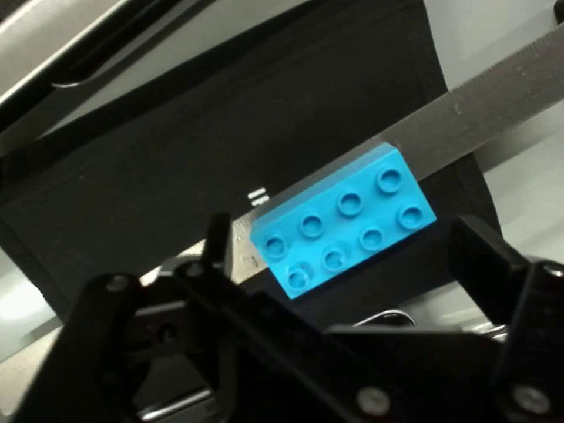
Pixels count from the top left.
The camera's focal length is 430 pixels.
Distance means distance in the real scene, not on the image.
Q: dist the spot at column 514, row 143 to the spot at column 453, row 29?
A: I get 68 mm.
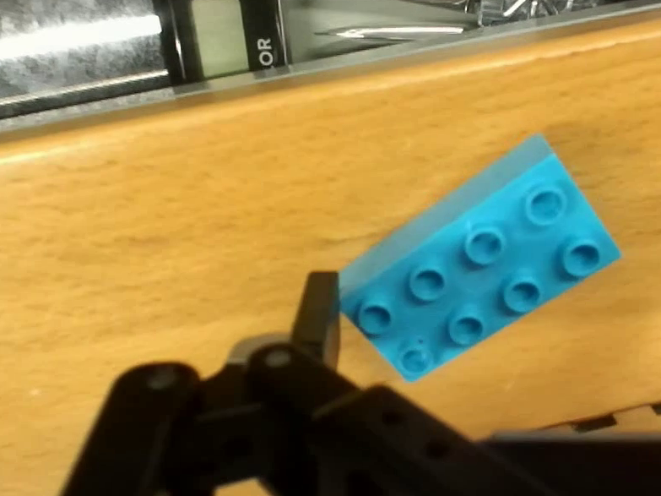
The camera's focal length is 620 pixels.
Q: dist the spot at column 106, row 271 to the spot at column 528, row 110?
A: I get 130 mm.
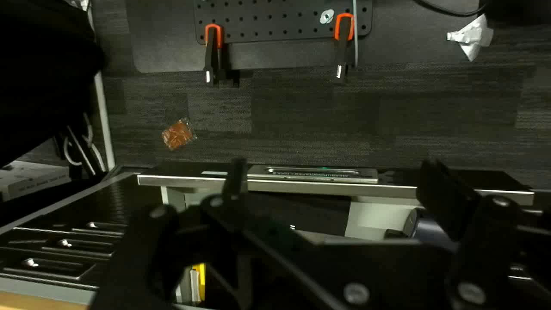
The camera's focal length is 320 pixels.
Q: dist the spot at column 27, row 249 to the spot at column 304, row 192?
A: I get 845 mm.
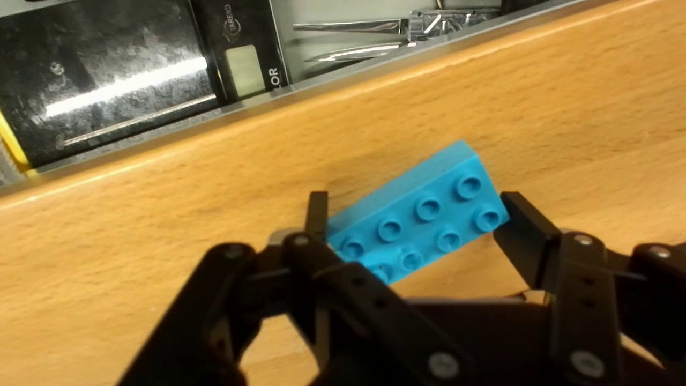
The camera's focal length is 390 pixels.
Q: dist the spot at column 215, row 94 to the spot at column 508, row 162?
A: I get 215 mm.
